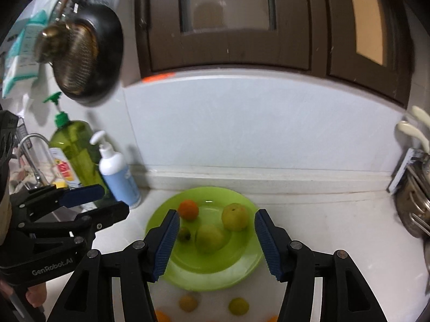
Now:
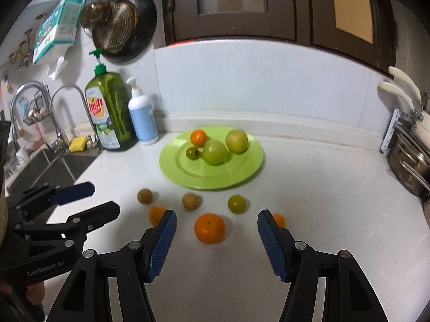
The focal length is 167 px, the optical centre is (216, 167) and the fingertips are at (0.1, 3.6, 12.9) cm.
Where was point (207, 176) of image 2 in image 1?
[203, 268]
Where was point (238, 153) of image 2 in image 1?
[238, 231]
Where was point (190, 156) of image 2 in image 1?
[181, 239]
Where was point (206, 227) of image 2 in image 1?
out of view
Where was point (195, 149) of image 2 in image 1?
[186, 230]
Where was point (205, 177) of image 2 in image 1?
[200, 271]
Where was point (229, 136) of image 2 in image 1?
[226, 215]
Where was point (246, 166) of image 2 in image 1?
[247, 253]
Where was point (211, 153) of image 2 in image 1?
[206, 240]
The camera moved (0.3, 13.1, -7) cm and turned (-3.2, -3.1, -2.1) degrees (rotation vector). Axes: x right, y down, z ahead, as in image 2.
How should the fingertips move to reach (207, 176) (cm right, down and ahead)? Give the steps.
In image 1: (203, 268)
Lens distortion: too large to triangulate
Estimated depth ~ 31.3 cm
Right of the camera = (x - centre x) * depth / focal length = (207 - 216) * 31.3 / 167 = -1.7 cm
Down from the camera = (y - centre y) * depth / focal length = (176 - 167) * 31.3 / 167 = 1.7 cm
Offset = (right, down, depth) - fingertips = (-1.7, 1.7, 31.3) - (0.1, 3.6, 12.9) = (-1.8, -1.9, 18.4) cm
Between the fingers? no
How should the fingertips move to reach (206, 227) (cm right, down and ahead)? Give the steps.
In image 1: out of view, so can't triangulate
Estimated depth ~ 20.0 cm
Right of the camera ~ -1.3 cm
Down from the camera ~ 7.6 cm
Offset = (right, down, depth) - fingertips = (-1.3, 7.6, 20.0) - (0.1, 3.6, 12.9) = (-1.4, 4.0, 7.1) cm
Between the fingers? no
